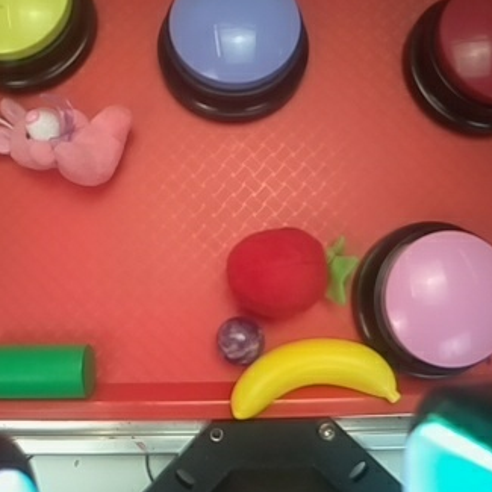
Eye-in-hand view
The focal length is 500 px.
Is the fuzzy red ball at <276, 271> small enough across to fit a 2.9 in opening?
Yes

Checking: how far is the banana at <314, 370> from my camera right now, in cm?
Approx. 26.4 cm

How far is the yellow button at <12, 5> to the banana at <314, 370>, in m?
Approx. 0.257 m

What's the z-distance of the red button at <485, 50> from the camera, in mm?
Approx. 258 mm

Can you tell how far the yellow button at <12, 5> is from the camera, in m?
Approx. 0.264 m

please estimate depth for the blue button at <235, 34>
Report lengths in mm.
Approx. 261 mm

